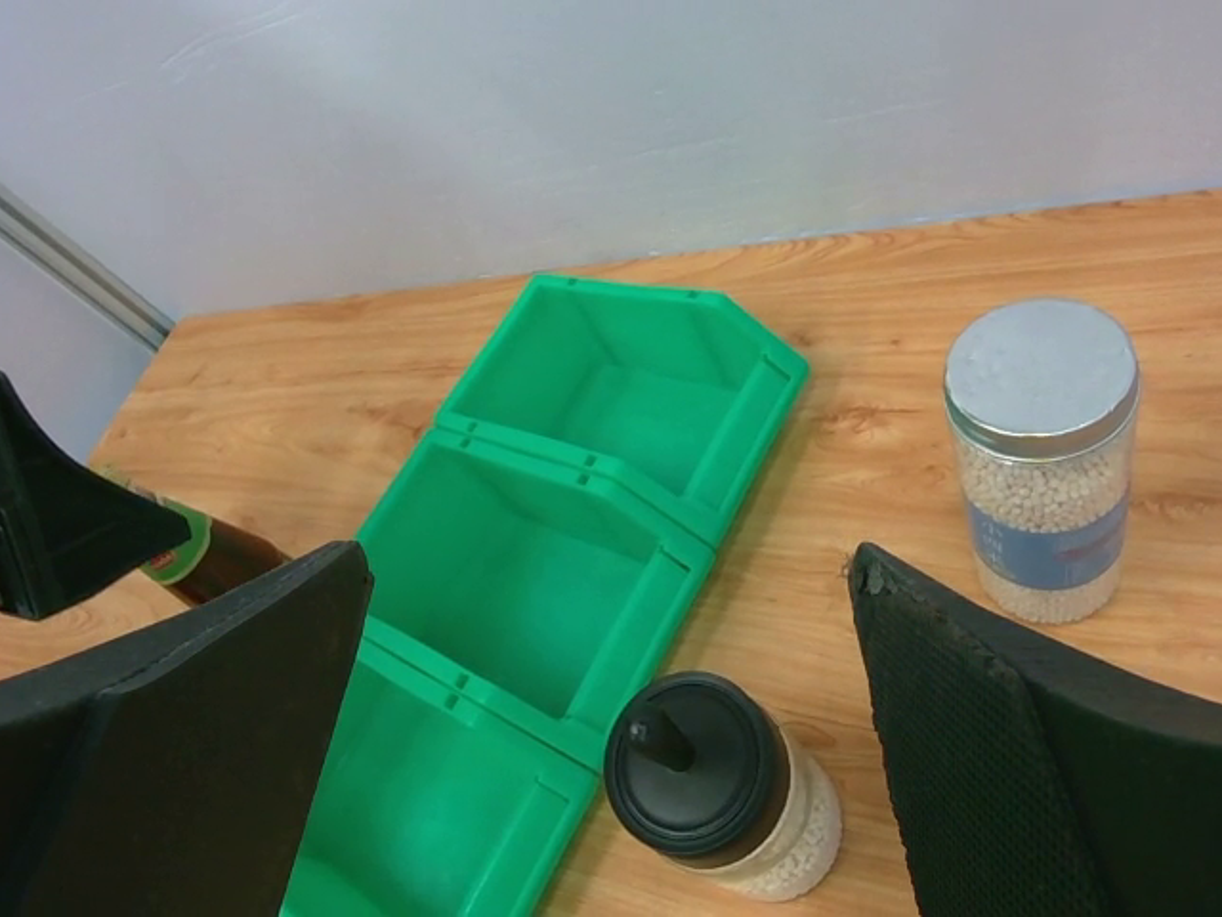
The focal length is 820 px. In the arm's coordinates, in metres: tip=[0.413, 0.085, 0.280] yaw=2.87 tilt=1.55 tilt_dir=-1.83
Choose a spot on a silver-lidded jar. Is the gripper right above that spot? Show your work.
Silver-lidded jar: pixel (1041, 373)
Going straight down, the gripper lands at: (859, 871)
Offset right in the image ≈ 0.104 m
Offset up in the image ≈ 0.105 m
Image right, in the arm's axes = (cos(yaw), sin(yaw)) = (cos(2.87), sin(2.87)) = (-0.963, 0.268)
Image up, in the arm's axes = (-sin(yaw), cos(yaw)) = (-0.268, -0.963)
Move = offset right × image right + offset up × image up = 0.104 × (-0.963, 0.268) + 0.105 × (-0.268, -0.963) = (-0.128, -0.073) m
Target = tip + move = (0.413, 0.085) + (-0.128, -0.073) = (0.285, 0.012) m
Length of the move = √((-0.128)² + (-0.073)²) = 0.147 m
Lined up (within 0.02 m)? 0.147 ≥ 0.02, so no
